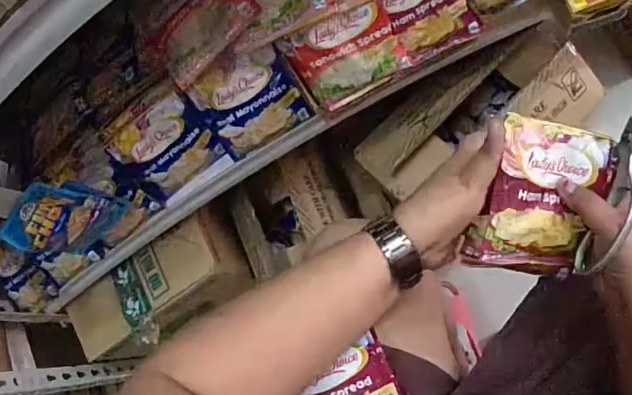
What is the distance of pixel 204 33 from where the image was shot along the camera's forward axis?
0.444 metres

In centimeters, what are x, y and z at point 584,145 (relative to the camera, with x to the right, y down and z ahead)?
(20.6, -4.3, 33.6)

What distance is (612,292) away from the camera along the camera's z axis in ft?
1.075

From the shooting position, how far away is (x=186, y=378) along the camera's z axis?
31.4 centimetres

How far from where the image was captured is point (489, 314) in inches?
33.18

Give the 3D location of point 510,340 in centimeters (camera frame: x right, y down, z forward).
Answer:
(19.3, 14.6, 45.2)

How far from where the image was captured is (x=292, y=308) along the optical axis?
0.332 metres

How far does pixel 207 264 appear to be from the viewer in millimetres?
641

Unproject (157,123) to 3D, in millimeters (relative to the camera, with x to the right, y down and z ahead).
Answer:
(-173, -79, 502)

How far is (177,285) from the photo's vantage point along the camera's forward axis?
0.644m

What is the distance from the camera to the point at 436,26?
0.479m

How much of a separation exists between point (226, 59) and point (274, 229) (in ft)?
1.189

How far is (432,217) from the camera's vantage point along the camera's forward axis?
13.47 inches
